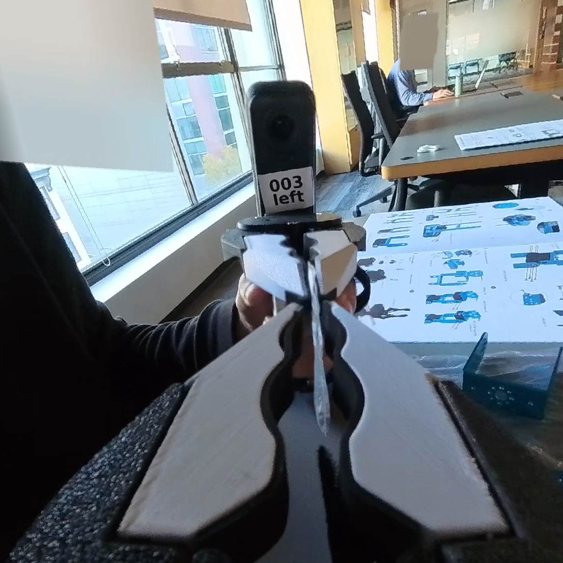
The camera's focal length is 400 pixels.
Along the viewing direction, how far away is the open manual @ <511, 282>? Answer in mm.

407mm.

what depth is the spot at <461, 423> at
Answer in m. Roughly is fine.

0.08m.

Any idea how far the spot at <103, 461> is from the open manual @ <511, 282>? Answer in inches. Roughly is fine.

17in.

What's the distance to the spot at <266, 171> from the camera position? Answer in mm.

295mm.

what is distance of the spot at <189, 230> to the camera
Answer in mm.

2711mm.

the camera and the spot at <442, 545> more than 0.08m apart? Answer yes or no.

No.

